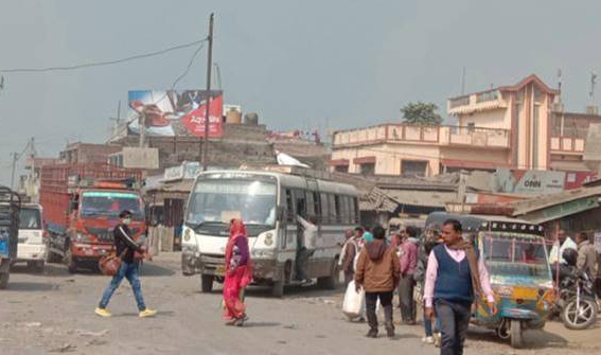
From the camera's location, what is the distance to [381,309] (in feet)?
73.6

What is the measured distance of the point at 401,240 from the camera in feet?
66.7

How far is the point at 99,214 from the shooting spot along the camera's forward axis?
101 feet

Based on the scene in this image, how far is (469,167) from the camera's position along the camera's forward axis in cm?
5844

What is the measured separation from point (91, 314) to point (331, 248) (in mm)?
11680

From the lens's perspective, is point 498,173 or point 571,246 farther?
point 498,173

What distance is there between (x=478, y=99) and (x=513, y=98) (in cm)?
363

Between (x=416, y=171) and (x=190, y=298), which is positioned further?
(x=416, y=171)

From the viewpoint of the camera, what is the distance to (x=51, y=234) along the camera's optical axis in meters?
35.3

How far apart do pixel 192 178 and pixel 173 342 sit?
109 ft

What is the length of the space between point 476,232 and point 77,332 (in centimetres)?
712

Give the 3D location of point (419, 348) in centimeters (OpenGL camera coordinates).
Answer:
(172, -248, -1576)

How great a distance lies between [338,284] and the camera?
30.9 m

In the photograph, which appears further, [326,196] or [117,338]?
[326,196]

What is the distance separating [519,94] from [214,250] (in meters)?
38.3

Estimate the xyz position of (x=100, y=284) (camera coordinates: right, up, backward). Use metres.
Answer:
(-5.17, -2.77, -27.14)

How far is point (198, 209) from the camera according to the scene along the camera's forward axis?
25.2m

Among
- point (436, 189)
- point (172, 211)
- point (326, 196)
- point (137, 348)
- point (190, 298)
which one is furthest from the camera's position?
point (172, 211)

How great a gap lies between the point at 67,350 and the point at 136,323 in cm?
333

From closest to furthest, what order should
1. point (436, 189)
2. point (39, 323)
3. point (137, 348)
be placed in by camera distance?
1. point (137, 348)
2. point (39, 323)
3. point (436, 189)

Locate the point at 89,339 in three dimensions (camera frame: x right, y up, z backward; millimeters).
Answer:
(-2937, -2258, -14656)

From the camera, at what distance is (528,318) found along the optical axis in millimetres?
16871

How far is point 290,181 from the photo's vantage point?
2592cm
